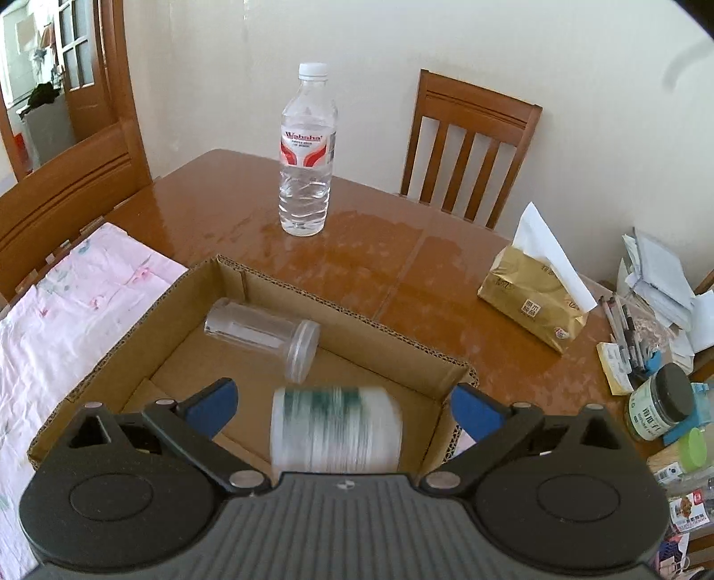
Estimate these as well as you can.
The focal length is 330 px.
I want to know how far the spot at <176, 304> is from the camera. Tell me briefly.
Seen from the camera, the spot at <176, 304> lies at a depth of 26.5 centimeters.
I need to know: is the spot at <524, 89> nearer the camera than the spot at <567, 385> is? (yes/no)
no
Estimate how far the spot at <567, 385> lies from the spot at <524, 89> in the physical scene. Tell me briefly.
A string stretched from the spot at <524, 89> to the spot at <567, 385> would measure 89.6 centimeters.
